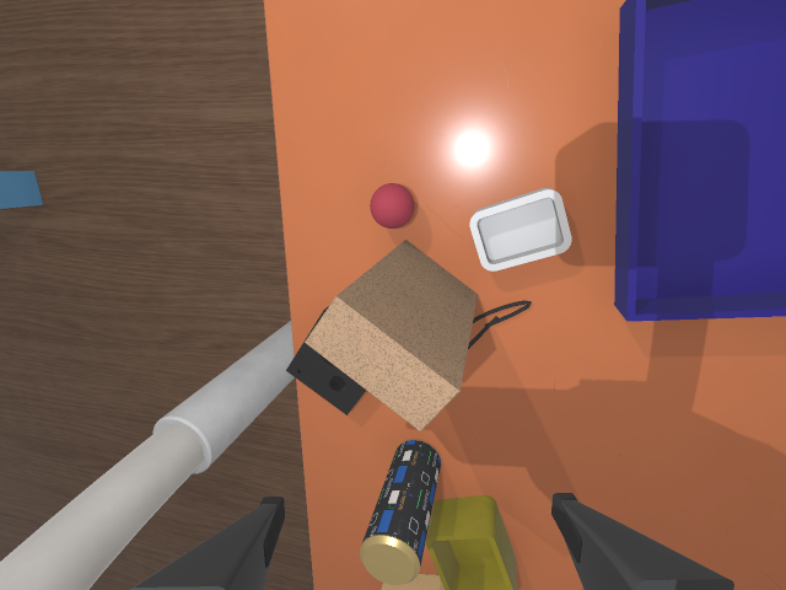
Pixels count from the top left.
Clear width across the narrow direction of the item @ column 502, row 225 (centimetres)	4.2 centimeters
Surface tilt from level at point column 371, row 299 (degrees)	90 degrees
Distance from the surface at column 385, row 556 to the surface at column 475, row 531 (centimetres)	12.2 centimeters
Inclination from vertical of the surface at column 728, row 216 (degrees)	90 degrees
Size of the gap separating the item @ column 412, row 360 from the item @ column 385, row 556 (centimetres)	14.7 centimeters
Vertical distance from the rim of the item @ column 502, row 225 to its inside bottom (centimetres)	1.7 centimeters
